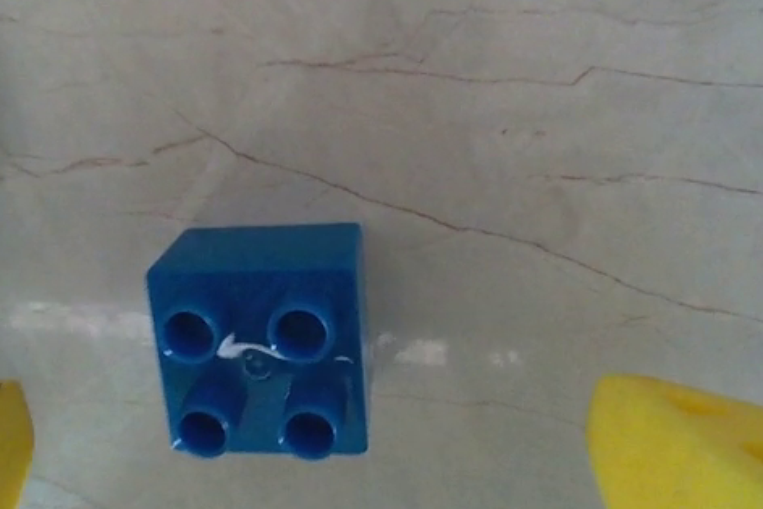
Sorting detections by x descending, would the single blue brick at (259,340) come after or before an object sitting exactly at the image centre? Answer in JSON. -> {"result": "after"}
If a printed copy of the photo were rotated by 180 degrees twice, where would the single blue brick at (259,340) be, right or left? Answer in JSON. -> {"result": "left"}
